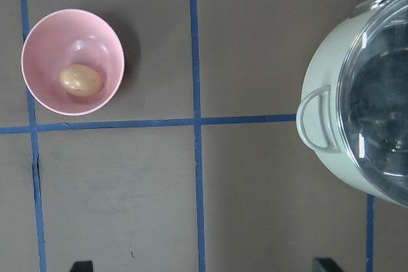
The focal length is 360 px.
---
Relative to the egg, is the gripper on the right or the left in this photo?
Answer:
Right.
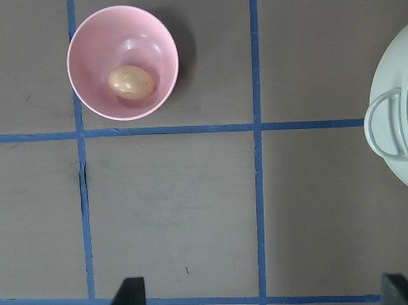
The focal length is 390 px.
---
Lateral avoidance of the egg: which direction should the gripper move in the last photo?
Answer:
Right.
